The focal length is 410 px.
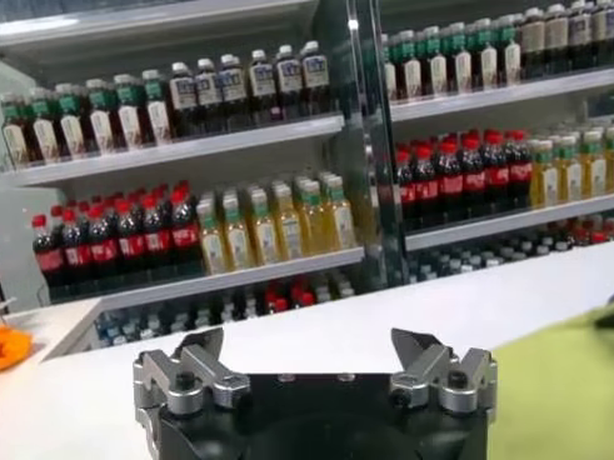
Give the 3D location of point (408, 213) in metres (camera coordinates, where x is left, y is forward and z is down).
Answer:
(-0.286, 1.192, -0.047)

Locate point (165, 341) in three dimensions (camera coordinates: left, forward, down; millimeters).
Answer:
(200, 570, 158)

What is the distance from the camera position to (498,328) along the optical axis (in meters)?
0.489

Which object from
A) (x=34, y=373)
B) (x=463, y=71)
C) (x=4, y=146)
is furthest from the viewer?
(x=463, y=71)

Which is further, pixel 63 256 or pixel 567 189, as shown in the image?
pixel 567 189

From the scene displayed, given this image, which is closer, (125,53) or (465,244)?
(125,53)

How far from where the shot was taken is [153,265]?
3.585 ft

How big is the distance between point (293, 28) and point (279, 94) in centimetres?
28.0

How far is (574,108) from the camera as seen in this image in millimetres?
1590

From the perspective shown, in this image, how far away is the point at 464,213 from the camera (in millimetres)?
1225

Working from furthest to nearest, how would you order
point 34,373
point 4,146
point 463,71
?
point 463,71
point 4,146
point 34,373

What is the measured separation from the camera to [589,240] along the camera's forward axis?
4.305ft

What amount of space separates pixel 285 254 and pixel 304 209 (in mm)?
135

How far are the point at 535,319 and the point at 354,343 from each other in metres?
0.214

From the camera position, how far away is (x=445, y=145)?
3.949 ft

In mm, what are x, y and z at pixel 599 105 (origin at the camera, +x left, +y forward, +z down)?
(-1059, 1556, -450)

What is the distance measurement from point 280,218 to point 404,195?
0.352 metres

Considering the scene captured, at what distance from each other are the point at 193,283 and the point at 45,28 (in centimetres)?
72.9

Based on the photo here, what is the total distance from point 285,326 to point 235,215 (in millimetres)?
590

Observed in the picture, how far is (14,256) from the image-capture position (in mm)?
1062

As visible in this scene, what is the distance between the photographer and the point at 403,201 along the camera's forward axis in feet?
3.853

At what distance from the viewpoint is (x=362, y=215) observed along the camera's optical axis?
1.130m

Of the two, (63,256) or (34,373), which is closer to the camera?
(34,373)
